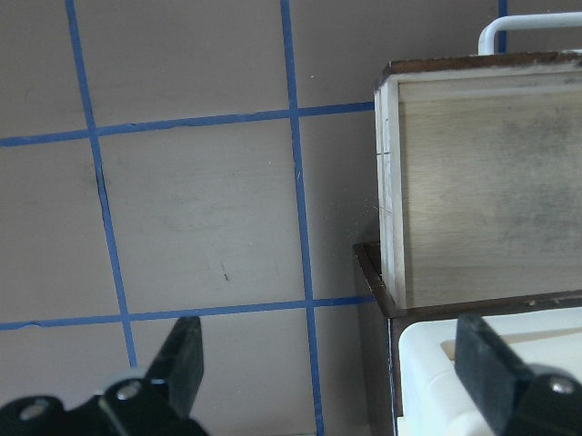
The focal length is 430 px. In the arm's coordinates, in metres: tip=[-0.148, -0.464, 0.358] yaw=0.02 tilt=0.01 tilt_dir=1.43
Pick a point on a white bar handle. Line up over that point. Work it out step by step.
White bar handle: pixel (496, 26)
Going straight down, the gripper lands at: (313, 192)
Gap right in the image ≈ 0.143 m
Gap up in the image ≈ 0.150 m
Image right, in the arm's axes = (cos(yaw), sin(yaw)) = (cos(0.02), sin(0.02)) = (1.000, 0.020)
Image up, in the arm's axes = (-sin(yaw), cos(yaw)) = (-0.020, 1.000)
Move = gap right × image right + gap up × image up = 0.143 × (1.000, 0.020) + 0.150 × (-0.020, 1.000) = (0.140, 0.153) m
Goal = tip + move = (-0.148, -0.464) + (0.140, 0.153) = (-0.008, -0.311) m
Length of the move = √(0.140² + 0.153²) = 0.207 m
Lined up before moving (within 0.02 m)? 0.207 ≥ 0.02, so no
